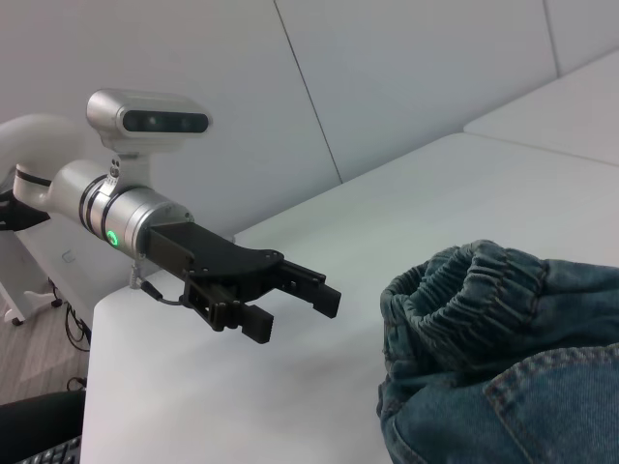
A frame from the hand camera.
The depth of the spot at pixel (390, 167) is 34.1 inches.
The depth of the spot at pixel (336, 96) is 33.5 inches.
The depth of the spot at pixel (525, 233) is 21.8 inches.
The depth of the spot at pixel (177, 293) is 29.4 inches.
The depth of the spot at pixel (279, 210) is 34.8 inches.
